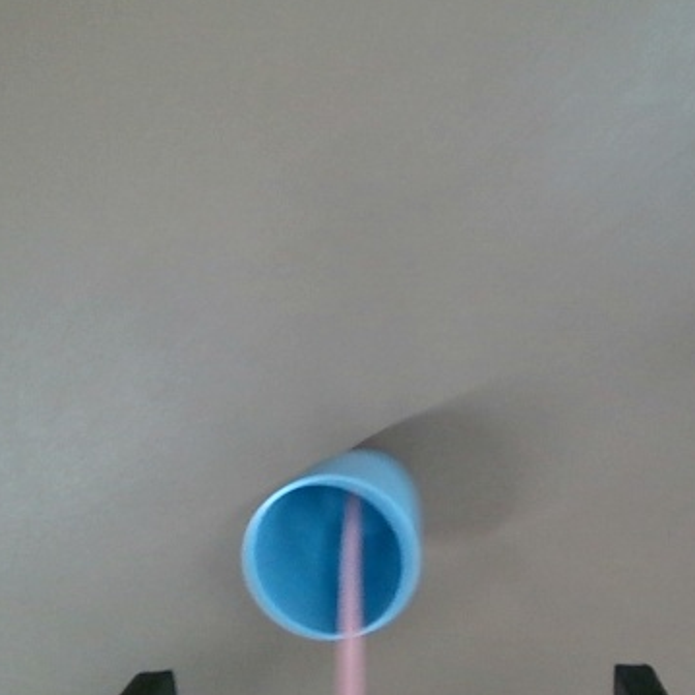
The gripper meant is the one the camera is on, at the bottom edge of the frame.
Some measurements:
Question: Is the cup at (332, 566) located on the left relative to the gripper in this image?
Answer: Yes

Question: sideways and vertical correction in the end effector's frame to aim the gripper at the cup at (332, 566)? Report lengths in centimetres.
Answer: Left 5.1 cm, then down 5.7 cm

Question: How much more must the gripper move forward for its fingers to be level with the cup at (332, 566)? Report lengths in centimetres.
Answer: 25.0 cm

